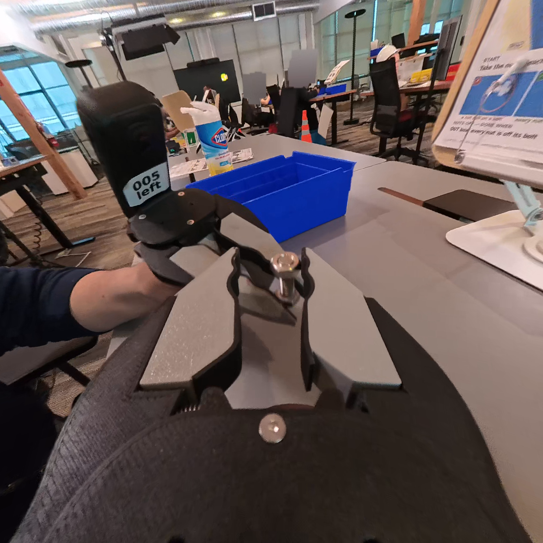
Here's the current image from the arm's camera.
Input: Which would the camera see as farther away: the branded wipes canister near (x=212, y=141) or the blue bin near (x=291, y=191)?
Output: The branded wipes canister.
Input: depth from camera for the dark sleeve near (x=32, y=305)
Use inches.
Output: 11.5in.
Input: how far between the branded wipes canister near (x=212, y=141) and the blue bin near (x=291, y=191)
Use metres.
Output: 0.471m.
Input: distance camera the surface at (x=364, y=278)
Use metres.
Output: 0.324m.
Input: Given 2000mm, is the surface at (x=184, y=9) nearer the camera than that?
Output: No.
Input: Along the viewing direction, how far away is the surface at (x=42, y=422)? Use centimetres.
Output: 29.2cm.
